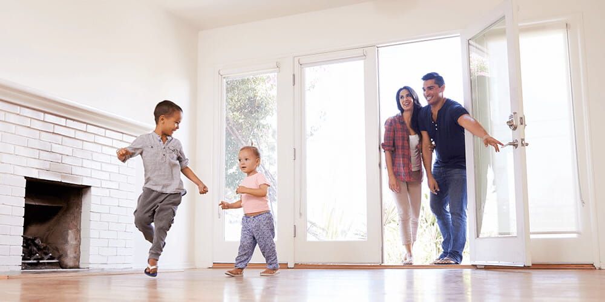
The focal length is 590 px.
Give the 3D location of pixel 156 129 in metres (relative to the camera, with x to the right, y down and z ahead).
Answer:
(-0.93, -0.14, 3.75)

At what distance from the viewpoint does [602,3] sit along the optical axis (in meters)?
4.61

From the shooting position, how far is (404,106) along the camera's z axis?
5.37m

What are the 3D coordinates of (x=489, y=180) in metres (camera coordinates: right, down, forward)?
(1.35, 0.22, 4.26)

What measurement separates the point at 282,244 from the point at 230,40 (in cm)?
211

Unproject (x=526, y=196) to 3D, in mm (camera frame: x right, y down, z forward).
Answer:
(1432, 292, 3756)

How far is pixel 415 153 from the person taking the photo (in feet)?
17.5

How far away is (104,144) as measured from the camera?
4.49m

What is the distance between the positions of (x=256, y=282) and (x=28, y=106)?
211cm

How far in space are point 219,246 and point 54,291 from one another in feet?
11.6

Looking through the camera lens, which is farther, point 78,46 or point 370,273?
point 78,46

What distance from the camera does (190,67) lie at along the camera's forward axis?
591 cm

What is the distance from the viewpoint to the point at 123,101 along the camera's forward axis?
4.82 meters

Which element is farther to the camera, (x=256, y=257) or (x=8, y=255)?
(x=256, y=257)

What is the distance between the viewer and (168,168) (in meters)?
3.71

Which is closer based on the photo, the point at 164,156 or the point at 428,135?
the point at 164,156

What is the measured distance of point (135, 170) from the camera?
4918 mm

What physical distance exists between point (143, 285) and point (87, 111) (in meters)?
2.10

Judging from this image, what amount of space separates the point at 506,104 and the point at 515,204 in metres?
0.72

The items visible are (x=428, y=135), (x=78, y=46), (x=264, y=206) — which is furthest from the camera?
(x=428, y=135)

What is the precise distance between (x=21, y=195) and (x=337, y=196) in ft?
8.76

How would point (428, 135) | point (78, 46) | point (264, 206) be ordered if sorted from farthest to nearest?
1. point (428, 135)
2. point (78, 46)
3. point (264, 206)

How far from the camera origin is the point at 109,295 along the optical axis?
194cm
